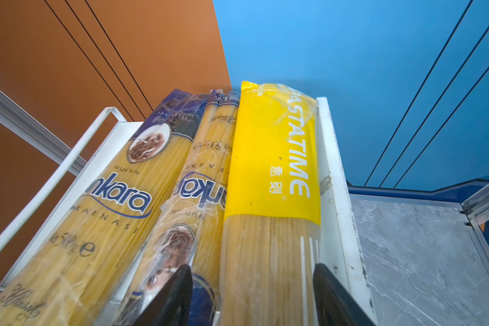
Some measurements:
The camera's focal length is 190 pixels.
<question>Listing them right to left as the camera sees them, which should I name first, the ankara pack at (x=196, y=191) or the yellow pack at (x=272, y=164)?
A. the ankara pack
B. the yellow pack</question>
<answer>B.</answer>
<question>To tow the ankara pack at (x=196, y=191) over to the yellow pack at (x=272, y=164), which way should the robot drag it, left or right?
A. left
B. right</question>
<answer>B.</answer>
